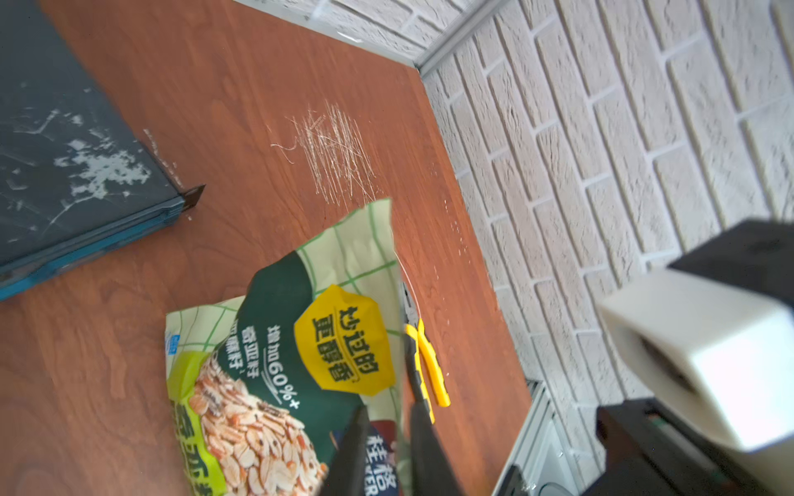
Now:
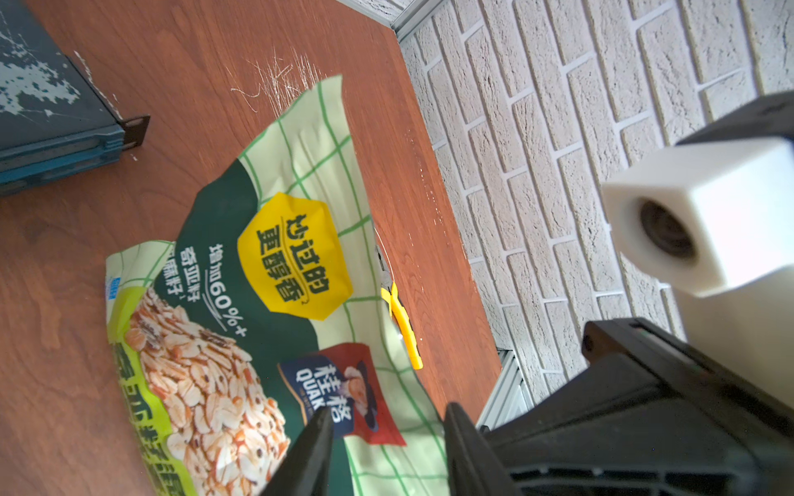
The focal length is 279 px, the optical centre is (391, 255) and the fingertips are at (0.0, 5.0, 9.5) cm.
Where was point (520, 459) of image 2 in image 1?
out of view
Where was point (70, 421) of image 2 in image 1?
[131, 466]
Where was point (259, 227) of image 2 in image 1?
[315, 315]
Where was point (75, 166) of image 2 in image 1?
[142, 232]
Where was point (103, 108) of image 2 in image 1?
[168, 183]
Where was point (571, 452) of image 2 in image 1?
out of view
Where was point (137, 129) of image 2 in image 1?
[193, 196]
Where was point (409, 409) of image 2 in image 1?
out of view
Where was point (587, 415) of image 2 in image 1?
out of view
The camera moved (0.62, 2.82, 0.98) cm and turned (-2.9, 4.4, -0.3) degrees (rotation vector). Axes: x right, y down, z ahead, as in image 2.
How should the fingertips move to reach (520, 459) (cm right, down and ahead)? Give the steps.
In image 1: out of view, so can't triangulate
Estimated depth ≈ 9.9 cm
Right of the camera ≈ 4.6 cm
Down from the camera ≈ 6.8 cm
From the fingertips = (right, down, depth) - fingertips = (4.6, 6.8, 9.9) - (0.0, 5.0, 9.5) = (4.6, 1.8, 0.4) cm
If I closed now, would that point be between the fingertips? maybe
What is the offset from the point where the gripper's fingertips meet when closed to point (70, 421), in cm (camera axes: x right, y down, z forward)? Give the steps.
In image 1: (131, 466)
Lens distortion: small, but non-square pixels can throw off triangulation
Estimated depth ≈ 16.7 cm
Right of the camera ≈ -19.3 cm
Down from the camera ≈ 9.3 cm
From the fingertips = (right, down, depth) - fingertips = (-19.3, 9.3, 16.7) - (0.0, 5.0, 9.5) = (-19.3, 4.3, 7.2) cm
If I closed now, would that point be between the fingertips? no
